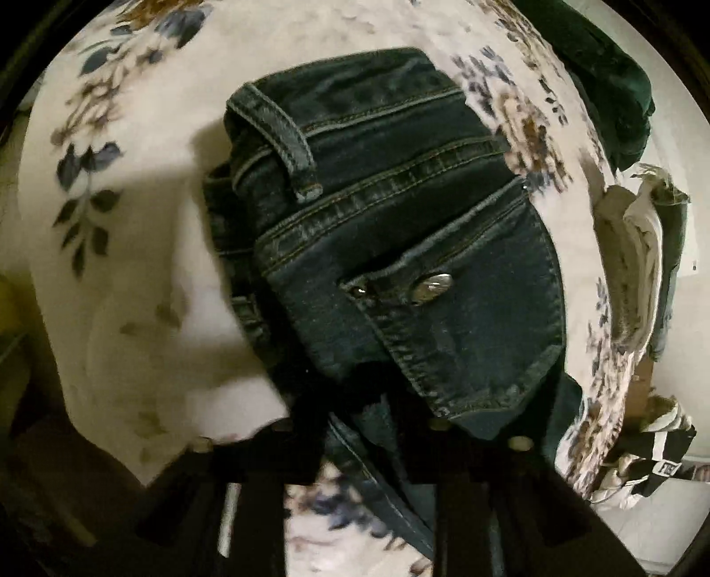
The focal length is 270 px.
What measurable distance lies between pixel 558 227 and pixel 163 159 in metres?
0.350

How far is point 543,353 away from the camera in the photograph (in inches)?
5.99

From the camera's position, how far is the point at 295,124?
8.7 centimetres

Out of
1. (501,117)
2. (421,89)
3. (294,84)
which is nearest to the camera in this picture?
(294,84)

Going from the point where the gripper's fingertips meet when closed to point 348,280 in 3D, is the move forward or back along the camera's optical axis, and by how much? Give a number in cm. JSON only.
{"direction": "back", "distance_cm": 2.3}

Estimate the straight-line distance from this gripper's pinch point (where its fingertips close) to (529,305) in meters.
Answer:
0.106

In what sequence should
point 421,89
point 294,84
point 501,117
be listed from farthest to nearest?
point 501,117 > point 421,89 > point 294,84

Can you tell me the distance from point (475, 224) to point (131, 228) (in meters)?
0.183

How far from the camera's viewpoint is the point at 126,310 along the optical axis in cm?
11.0

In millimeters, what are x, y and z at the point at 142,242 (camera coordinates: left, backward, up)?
(120, -112, 32)

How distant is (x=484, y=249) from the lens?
0.397ft

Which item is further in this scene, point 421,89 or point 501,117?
point 501,117

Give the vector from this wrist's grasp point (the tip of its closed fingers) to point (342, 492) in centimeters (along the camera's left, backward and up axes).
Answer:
(1.1, -1.7, -9.2)

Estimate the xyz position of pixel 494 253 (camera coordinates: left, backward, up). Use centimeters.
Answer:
(-6.8, -12.4, 2.4)

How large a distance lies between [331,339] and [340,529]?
0.516 ft

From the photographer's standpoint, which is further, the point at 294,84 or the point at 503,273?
the point at 503,273

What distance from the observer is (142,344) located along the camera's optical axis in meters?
0.114

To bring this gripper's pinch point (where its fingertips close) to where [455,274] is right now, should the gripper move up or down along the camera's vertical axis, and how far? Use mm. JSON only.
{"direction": "up", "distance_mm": 47}

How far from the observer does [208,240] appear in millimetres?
128

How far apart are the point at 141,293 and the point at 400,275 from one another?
0.136 m

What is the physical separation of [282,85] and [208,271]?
0.099 m

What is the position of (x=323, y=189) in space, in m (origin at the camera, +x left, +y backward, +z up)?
(0.014, -0.098, 0.043)

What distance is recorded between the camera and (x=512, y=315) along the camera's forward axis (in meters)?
0.137

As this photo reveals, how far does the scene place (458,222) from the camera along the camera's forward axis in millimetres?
113

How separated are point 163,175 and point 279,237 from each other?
3.80 inches

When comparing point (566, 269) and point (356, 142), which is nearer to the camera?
point (356, 142)

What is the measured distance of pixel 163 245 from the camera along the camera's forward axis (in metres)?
0.118
